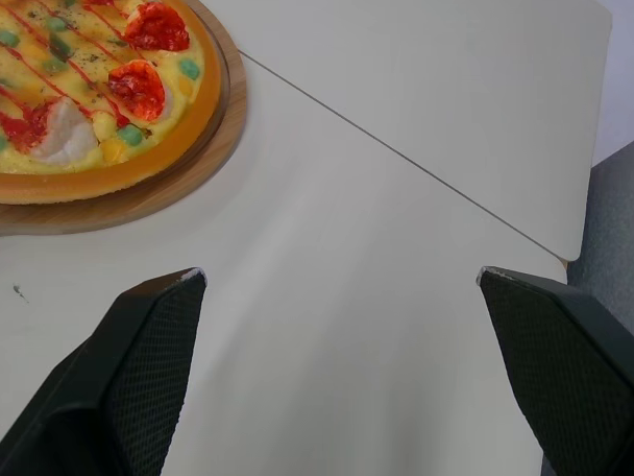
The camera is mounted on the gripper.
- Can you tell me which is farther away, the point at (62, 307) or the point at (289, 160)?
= point at (289, 160)
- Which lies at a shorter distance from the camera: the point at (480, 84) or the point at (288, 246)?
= point at (288, 246)
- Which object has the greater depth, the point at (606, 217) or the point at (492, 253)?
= point at (606, 217)
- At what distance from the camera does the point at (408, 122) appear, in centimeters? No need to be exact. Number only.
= 29
